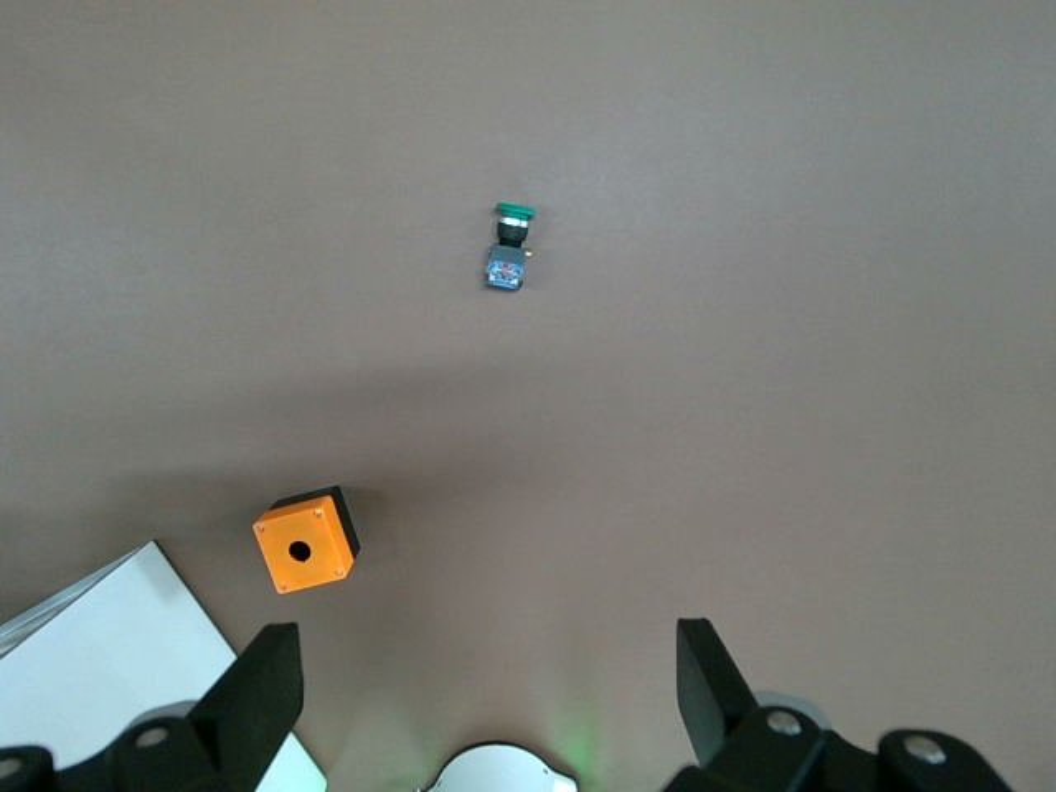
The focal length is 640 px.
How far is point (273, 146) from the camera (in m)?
0.605
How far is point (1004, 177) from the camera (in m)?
0.625
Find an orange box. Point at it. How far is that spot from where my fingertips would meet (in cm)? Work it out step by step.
Where the fingertips would meet: pixel (489, 631), depth ≈ 16.4 cm
Orange box: pixel (306, 535), depth ≈ 62.1 cm
Forward = object depth - fingertip depth = 62.1 - 16.4 = 45.7 cm
Right of the fingertips ≈ -20.9 cm
Down from the fingertips ≈ 7.4 cm
Total distance = √(forward² + right² + down²) = √(45.7² + (-20.9)² + 7.4²) = 50.8 cm
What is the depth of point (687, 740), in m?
0.755
